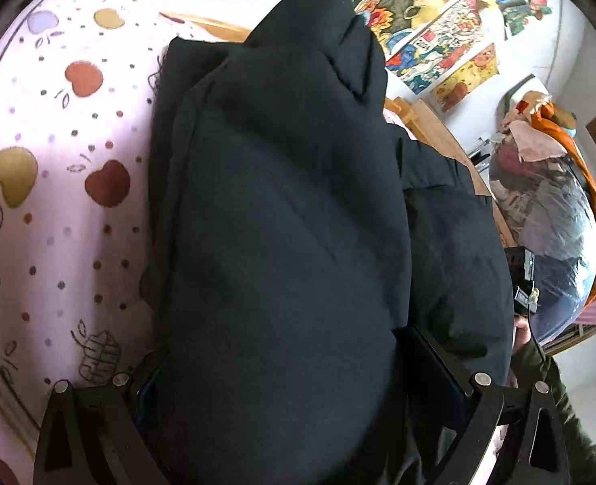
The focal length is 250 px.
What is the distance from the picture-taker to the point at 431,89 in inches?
25.56

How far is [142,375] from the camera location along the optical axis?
6.2 cm

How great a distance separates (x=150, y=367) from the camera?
67 millimetres

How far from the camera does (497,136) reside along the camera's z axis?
0.561 m

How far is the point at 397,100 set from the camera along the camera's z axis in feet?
2.005

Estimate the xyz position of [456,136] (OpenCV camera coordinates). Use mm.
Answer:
(903, -623, 1135)

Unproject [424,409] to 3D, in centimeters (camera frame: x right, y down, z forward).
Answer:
(4.9, 6.4, 7.2)

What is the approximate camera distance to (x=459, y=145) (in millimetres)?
577

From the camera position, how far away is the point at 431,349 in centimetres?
8.0

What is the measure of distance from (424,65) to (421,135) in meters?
0.225

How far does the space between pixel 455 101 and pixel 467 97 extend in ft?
0.300

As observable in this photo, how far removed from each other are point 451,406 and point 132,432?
0.093 metres

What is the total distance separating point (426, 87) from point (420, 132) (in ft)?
0.651

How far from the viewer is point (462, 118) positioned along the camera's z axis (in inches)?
37.39

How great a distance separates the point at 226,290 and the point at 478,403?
3.25 inches

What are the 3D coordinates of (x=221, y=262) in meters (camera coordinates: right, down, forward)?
(-0.023, 0.006, 0.071)

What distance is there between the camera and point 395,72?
527 millimetres
